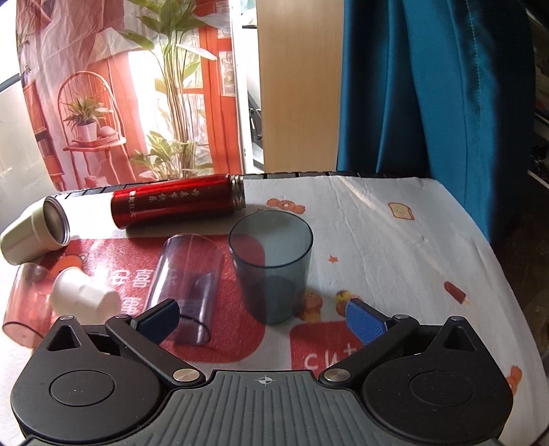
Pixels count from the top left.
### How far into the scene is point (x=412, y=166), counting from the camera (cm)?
Roughly 44.1 cm.

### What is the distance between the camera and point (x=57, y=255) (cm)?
Maybe 32.6 cm.

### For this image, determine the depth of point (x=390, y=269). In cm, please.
That's 28.5 cm.

